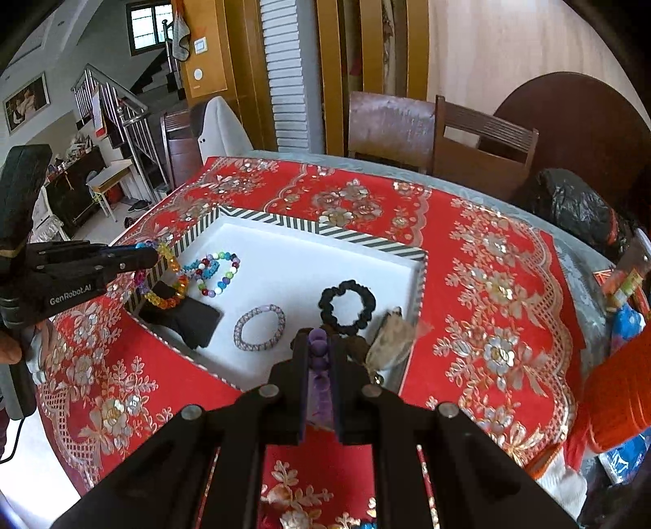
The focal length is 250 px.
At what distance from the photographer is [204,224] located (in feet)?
1.210

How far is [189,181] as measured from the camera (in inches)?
22.39

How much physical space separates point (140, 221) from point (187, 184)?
0.162 meters

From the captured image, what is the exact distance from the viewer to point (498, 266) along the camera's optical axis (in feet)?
1.022

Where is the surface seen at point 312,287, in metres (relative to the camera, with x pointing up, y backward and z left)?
(-0.012, -0.305, 0.002)

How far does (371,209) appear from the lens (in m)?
0.414

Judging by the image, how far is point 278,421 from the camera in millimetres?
64

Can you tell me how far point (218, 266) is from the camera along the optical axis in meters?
0.337

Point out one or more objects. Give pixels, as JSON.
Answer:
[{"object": "multicoloured bead bracelet", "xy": [169, 285]}]

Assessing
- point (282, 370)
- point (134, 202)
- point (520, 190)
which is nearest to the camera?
point (282, 370)

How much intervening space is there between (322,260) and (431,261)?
15.6cm

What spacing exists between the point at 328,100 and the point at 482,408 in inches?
44.47

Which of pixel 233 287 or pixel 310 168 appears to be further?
pixel 310 168

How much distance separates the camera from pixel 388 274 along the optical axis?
0.311 metres

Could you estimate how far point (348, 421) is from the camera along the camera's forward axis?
64 millimetres

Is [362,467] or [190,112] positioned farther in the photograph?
[190,112]

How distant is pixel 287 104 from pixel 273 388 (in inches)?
48.32

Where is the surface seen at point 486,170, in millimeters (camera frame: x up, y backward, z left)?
(374, -652, -600)
